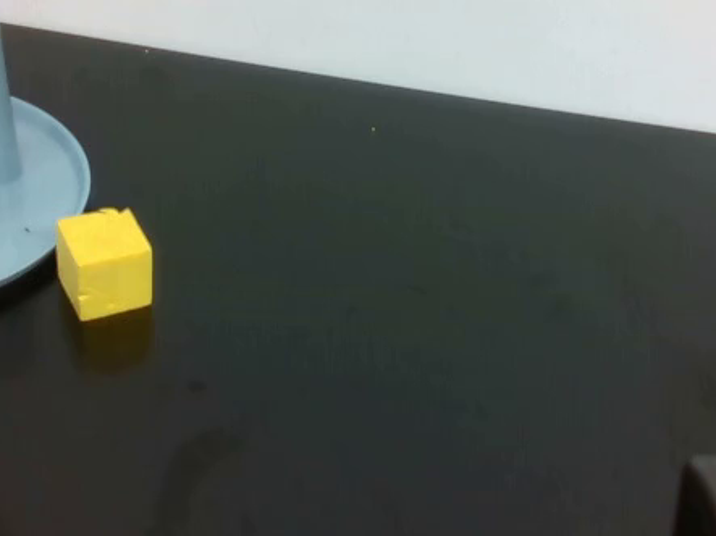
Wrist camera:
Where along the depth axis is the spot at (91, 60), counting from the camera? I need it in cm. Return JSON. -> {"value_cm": 47}
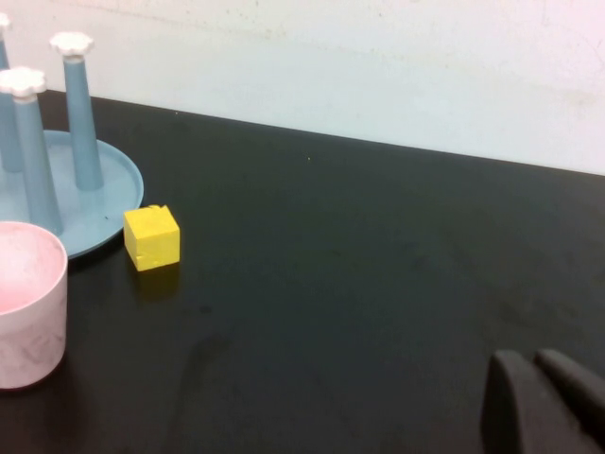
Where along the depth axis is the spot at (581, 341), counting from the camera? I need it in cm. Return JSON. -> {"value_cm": 35}
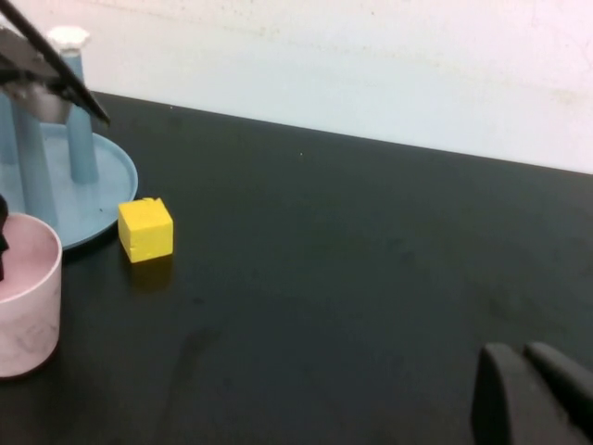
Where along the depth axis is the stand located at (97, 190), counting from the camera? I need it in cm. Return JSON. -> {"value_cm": 38}
